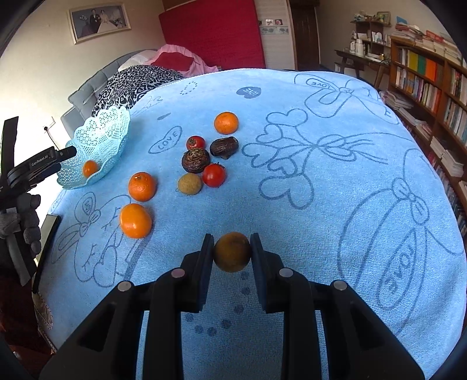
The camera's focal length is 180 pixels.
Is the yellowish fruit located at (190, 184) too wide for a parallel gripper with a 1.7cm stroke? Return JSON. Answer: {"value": true}
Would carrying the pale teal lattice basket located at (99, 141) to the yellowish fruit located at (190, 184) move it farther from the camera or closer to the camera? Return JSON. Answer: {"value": "closer"}
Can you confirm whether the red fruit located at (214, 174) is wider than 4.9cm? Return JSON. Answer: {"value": false}
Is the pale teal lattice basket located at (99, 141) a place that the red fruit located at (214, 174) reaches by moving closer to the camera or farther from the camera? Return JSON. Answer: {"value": "farther"}
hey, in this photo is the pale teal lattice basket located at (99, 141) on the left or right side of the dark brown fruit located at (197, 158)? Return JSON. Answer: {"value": "left"}
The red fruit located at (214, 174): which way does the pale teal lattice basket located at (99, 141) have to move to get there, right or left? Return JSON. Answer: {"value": "right"}
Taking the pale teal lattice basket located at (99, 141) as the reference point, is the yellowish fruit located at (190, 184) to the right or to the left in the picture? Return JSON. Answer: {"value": "right"}
